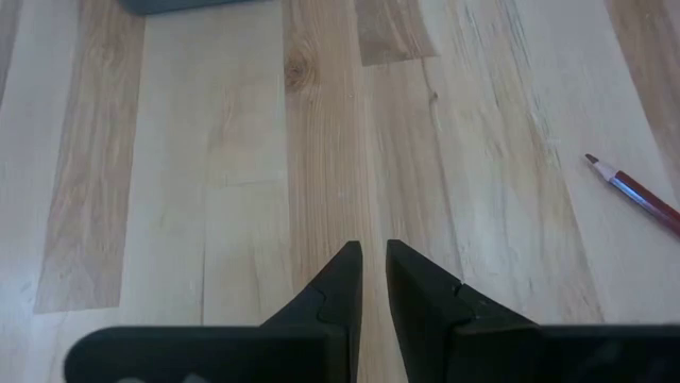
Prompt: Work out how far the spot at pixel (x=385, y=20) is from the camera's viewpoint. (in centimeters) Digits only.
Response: 20.0

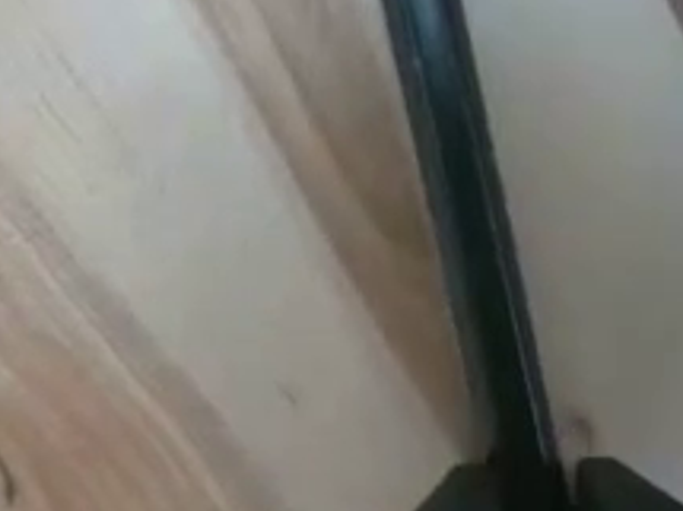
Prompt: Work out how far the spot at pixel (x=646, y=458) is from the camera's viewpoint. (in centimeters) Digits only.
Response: 10.6

